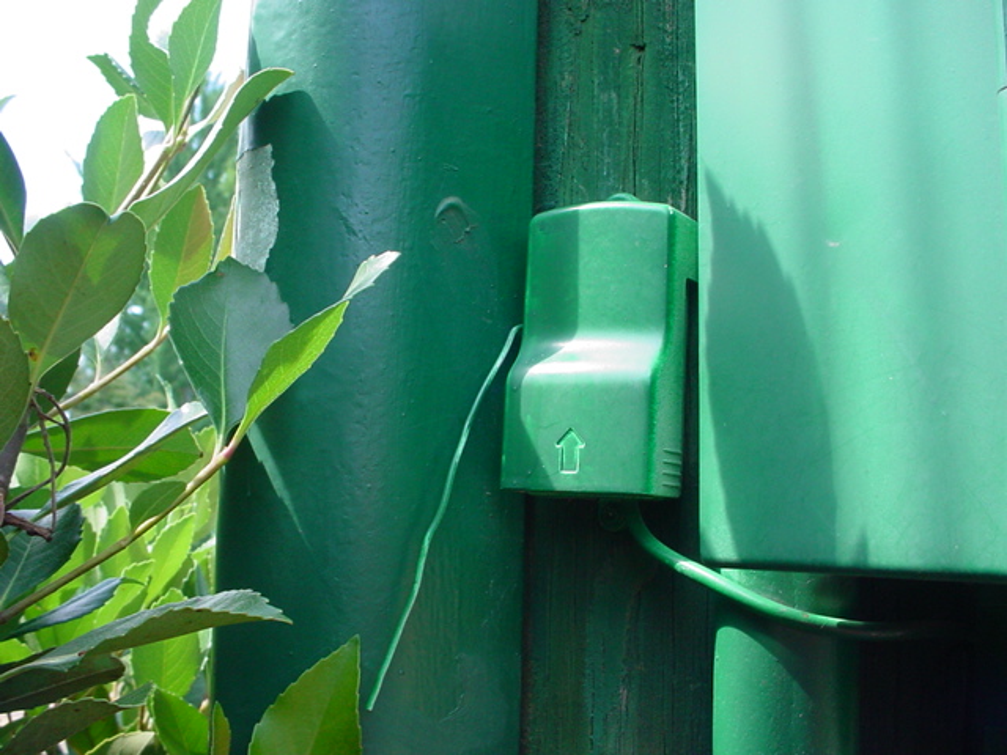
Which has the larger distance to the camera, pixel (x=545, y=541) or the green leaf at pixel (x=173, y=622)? Pixel (x=545, y=541) is further.
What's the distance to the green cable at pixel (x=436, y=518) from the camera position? That's 57.4 cm.
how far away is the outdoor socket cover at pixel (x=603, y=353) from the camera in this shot About 57.8 cm.
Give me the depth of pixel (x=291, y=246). Depth: 59.6 cm.
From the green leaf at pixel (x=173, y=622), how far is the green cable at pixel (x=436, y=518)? Around 11.2 cm.
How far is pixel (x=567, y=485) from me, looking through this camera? Maybe 56.8 cm.
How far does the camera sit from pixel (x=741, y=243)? 55.4 cm.
